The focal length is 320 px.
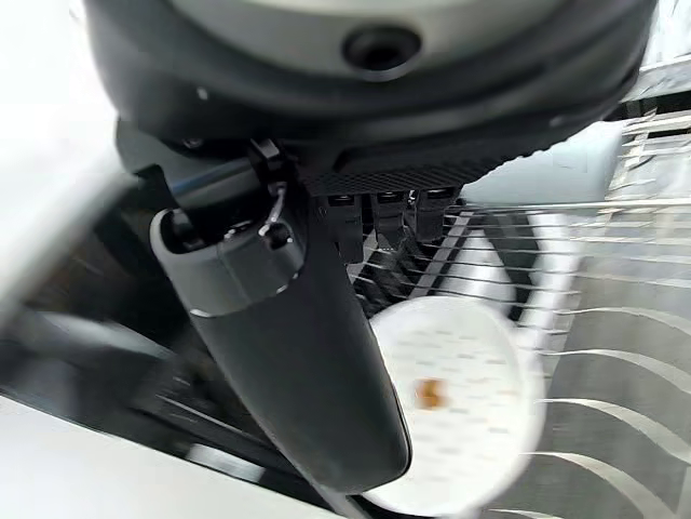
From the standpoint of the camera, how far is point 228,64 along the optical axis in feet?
0.14

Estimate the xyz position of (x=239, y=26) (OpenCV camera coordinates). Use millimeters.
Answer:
(-13, -29, 39)

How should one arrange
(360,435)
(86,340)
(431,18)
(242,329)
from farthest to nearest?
1. (86,340)
2. (360,435)
3. (242,329)
4. (431,18)

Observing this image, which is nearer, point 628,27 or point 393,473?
point 628,27

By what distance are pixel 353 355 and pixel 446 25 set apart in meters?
0.06

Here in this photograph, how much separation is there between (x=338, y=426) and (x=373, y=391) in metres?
0.01

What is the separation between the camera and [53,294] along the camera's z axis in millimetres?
203

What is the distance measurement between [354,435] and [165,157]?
7.5 centimetres

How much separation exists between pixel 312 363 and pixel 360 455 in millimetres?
37

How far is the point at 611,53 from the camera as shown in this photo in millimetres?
41

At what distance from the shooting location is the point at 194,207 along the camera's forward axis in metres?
0.06

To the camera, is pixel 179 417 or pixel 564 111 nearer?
pixel 564 111

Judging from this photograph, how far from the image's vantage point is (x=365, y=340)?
77 mm

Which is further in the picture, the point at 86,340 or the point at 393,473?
the point at 86,340

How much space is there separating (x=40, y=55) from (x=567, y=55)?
0.24m

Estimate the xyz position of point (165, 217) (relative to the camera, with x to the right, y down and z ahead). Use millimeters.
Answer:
(-33, -9, 60)

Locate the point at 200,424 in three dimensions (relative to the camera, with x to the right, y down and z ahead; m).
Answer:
(-0.121, 0.129, 0.272)

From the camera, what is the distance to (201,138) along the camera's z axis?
5.2 cm

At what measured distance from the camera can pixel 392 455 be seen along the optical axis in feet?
0.30

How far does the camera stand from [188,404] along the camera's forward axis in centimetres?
26.5

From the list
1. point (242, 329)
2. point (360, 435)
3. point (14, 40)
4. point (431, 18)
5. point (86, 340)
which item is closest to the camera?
point (431, 18)

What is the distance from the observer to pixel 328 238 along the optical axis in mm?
69
